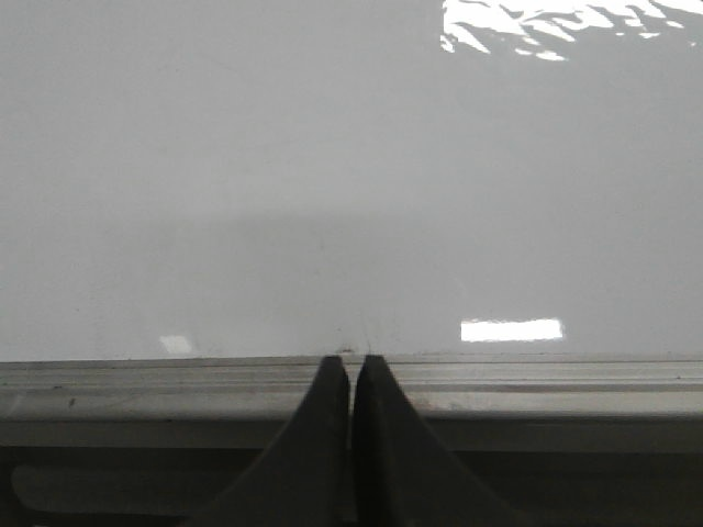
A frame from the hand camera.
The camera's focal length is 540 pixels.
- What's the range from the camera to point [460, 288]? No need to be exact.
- around 19 cm
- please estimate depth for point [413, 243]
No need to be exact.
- around 19 cm
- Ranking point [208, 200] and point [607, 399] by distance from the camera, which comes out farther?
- point [208, 200]
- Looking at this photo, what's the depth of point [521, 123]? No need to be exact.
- around 19 cm
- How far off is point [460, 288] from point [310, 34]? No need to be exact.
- around 11 cm
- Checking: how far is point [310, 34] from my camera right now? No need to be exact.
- around 20 cm
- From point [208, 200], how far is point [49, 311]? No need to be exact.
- around 8 cm
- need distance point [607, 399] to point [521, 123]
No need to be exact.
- around 9 cm
